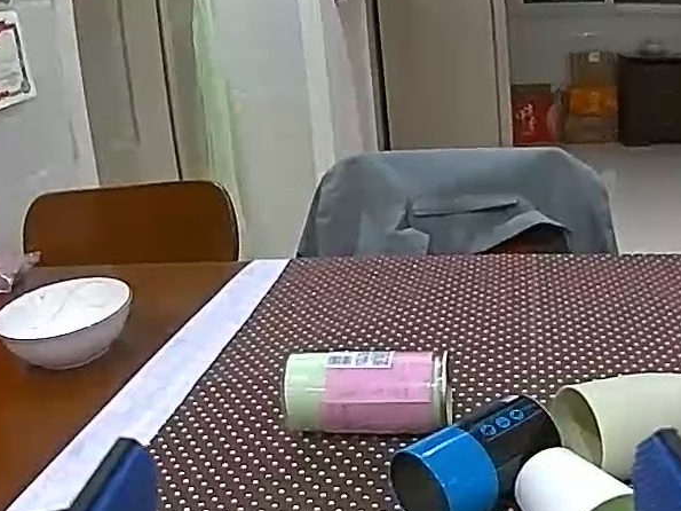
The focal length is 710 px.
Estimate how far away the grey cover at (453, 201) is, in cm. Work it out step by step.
Real size ≈ 49.2 cm
Opposite edges: (312, 203), (607, 199)
Apparent size = √((607 - 312)² + (203 - 199)²) = 295 px
Distance from the camera = focal length × real size / apparent size = 710 × 49.2 / 295 = 118.4 cm
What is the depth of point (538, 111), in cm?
473.2
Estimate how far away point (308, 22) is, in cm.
241.1
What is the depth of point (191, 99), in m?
2.459
